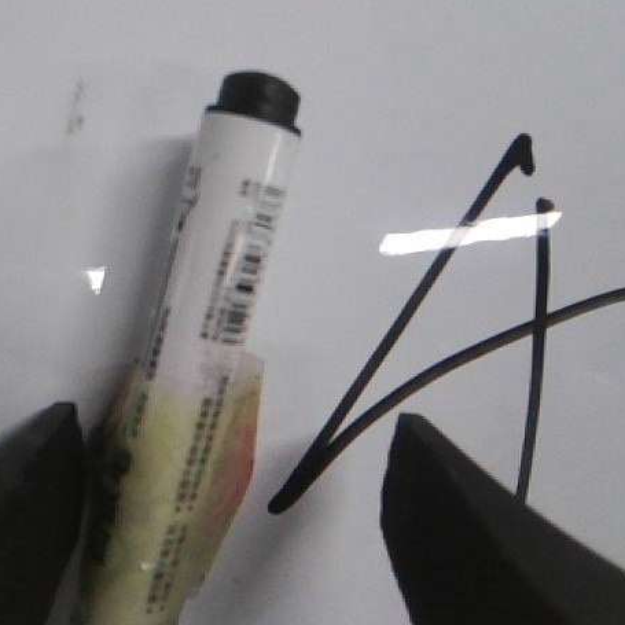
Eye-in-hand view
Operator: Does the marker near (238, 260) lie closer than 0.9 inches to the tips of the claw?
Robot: nope
